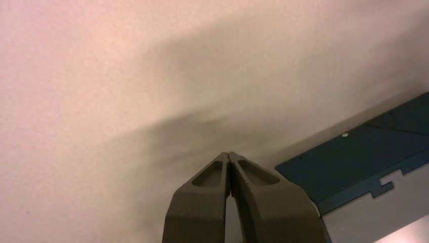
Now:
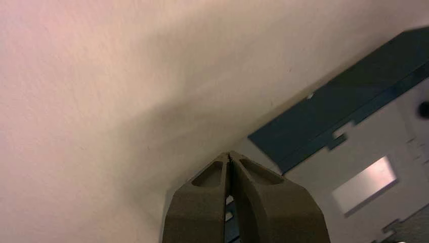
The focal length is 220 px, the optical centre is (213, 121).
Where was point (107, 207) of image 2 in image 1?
out of view
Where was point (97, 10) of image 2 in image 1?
[179, 106]
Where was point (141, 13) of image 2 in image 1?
[218, 111]
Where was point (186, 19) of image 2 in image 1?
[257, 119]
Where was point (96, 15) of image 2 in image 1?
[178, 110]
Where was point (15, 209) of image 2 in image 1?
out of view
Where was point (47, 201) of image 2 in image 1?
out of view
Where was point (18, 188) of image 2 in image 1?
out of view
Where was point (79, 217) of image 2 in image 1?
out of view
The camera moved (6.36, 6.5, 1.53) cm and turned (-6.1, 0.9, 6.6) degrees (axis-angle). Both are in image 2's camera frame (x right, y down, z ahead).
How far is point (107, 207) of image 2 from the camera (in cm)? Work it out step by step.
Match in image 1: out of view, so can't triangulate
Depth by eye: about 23.3 cm
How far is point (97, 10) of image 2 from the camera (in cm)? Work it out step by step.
Match in image 1: (179, 106)
Lens distortion: small
Corrected for the turn = (179, 106) rotated by (6.1, -0.9, -6.6) degrees = (172, 86)
Parallax in y = 86 - 10 = 76 px
Pixels from centre = 86 - 121 = -35 px
Depth = (focal length * move down - pixels from centre * move ahead) / parallax = (220 * 6.5 - (-35) * 1.53) / 76 = (1430 - (-53.55)) / 76 = 1483.55 / 76 = 19.5 cm
